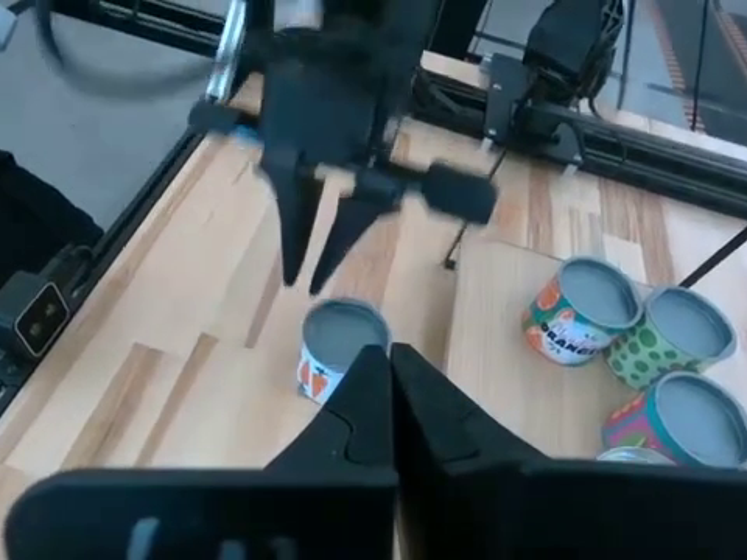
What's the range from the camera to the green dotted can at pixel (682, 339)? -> The photo places the green dotted can at pixel (682, 339) at a depth of 35.8 cm.
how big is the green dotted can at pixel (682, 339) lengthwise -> The longest side of the green dotted can at pixel (682, 339) is approximately 8.3 cm.
